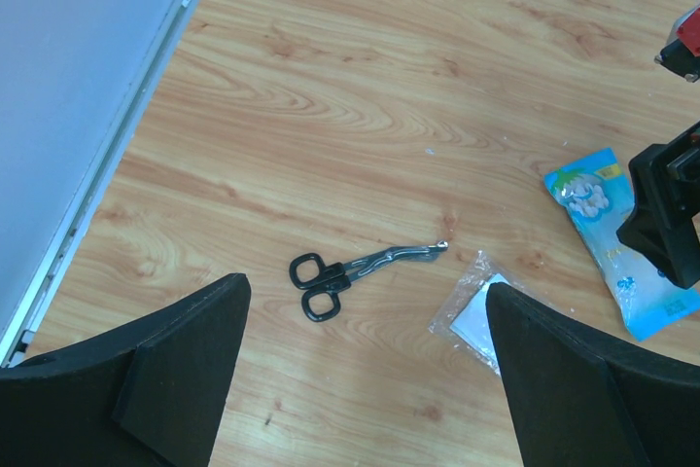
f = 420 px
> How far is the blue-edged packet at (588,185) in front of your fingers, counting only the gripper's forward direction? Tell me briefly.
The blue-edged packet: 225 millimeters.
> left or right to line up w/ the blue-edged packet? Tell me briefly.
Right, no doubt.
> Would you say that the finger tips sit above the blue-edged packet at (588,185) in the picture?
No.
